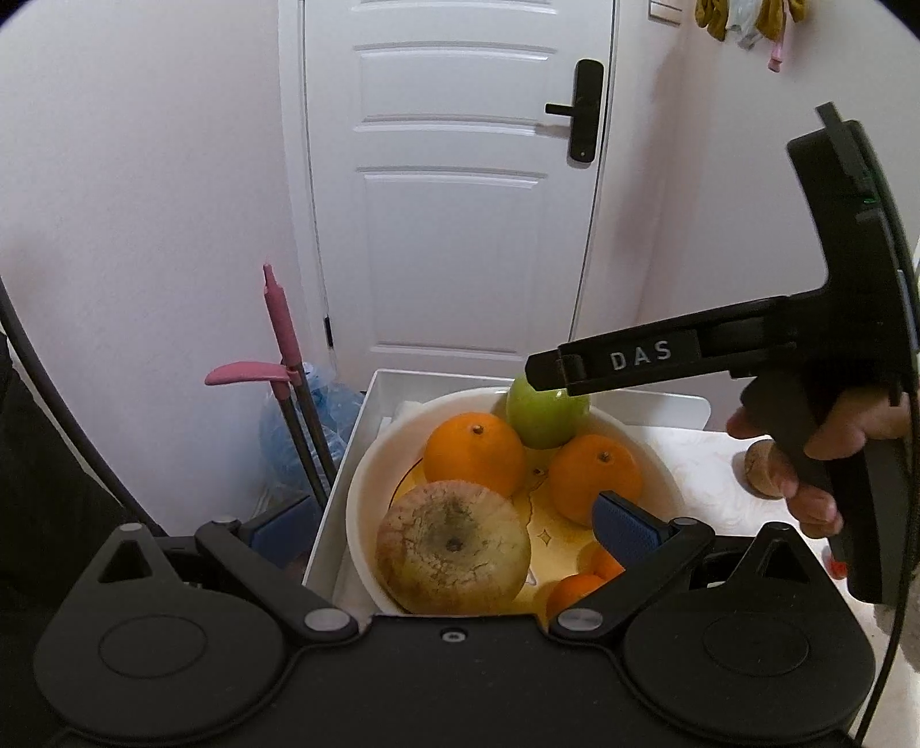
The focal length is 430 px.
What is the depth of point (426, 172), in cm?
96.4
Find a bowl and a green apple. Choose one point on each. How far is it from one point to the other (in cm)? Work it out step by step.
Bowl: at (388, 471), depth ≈ 25.2 cm
Green apple: at (544, 419), depth ≈ 24.9 cm
Difference in the image plane ≈ 9.7 cm
Depth difference = 25.2 - 24.9 = 0.3 cm
Distance = √(difference in the image plane² + depth difference²) = √(9.7² + 0.3²) = 9.7 cm
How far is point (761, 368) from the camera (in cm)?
12.4
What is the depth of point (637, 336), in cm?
13.6
